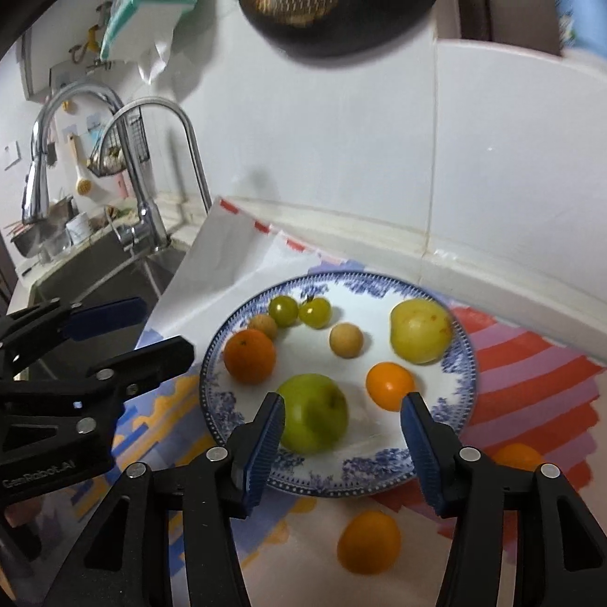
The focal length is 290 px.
Prompt: For someone facing the camera, would it be right to tell them the green apple is on their left compared to the yellow pear? Format: JSON
Response: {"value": "no"}

Prompt: To decrease the gap between the yellow pear and the green apple by moving only the yellow pear, do I sweep it left or right in the image? Format: JSON
Response: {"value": "left"}

